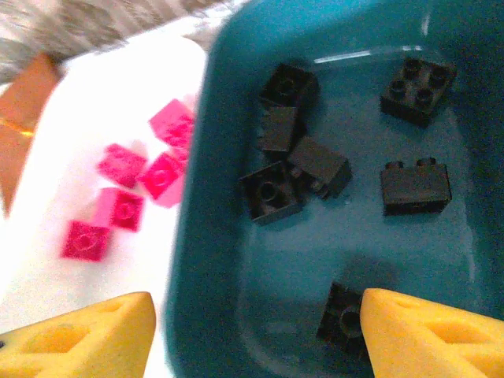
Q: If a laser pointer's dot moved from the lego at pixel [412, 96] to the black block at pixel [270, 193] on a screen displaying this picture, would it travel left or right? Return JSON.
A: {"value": "left"}
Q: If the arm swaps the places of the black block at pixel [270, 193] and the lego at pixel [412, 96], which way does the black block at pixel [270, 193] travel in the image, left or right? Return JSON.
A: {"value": "right"}
